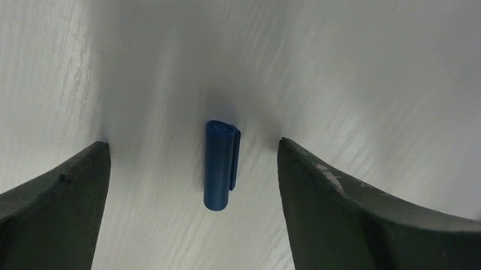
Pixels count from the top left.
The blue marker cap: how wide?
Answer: 15 mm
